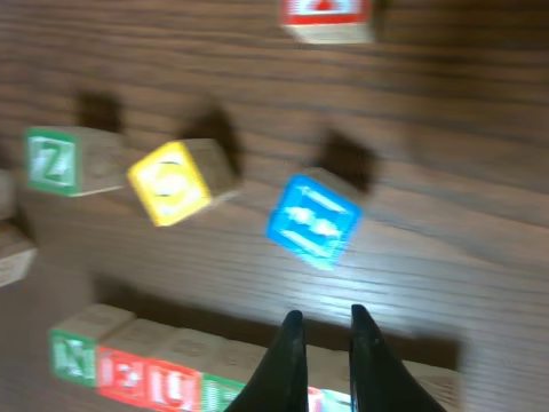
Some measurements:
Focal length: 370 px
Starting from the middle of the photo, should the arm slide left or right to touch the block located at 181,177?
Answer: left
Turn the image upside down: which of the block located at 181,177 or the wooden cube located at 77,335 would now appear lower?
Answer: the block
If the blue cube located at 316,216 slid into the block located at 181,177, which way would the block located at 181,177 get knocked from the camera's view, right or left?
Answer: left
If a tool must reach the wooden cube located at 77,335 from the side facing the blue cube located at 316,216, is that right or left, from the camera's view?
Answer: right
